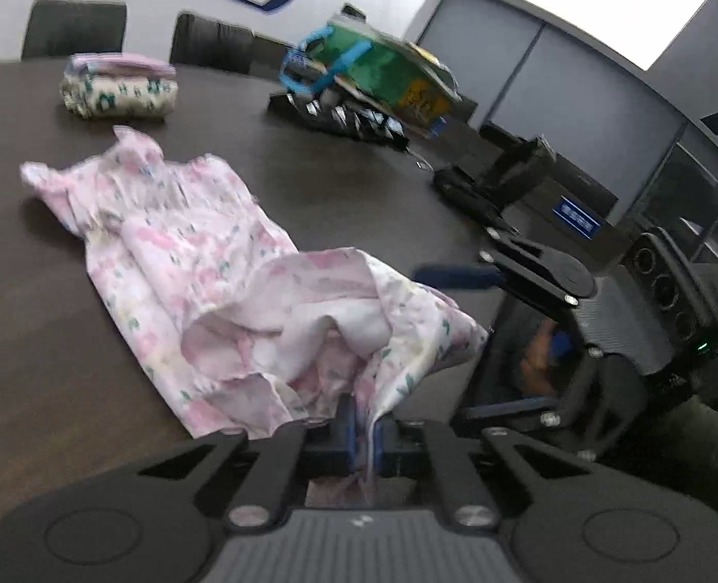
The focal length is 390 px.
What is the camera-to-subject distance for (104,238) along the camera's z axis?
0.658ft

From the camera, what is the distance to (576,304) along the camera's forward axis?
0.184m

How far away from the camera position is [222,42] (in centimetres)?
135.5

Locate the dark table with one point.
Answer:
(18, 353)

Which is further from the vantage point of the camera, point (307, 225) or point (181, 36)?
point (181, 36)

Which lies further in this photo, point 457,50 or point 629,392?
point 457,50

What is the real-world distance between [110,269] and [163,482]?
16.6 centimetres

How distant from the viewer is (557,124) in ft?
9.961

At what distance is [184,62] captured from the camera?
1249mm

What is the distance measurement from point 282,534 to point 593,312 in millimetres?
195

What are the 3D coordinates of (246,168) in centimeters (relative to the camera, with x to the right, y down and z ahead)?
(-13.6, -15.1, 43.7)

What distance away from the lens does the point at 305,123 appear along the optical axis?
2.474ft

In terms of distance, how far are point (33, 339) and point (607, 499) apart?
0.223m

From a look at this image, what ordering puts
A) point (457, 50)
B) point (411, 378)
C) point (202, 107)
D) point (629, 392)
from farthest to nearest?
point (457, 50)
point (202, 107)
point (629, 392)
point (411, 378)

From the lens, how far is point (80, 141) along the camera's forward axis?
31.3 centimetres

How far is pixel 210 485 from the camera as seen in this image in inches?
2.69

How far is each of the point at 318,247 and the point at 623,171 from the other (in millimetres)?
3740

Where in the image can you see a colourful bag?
(379,70)

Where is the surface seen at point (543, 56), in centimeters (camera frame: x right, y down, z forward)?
(175.8, -230.0, 287.8)

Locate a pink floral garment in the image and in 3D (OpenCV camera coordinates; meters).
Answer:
(198, 271), at (-0.089, -0.012, 0.200)
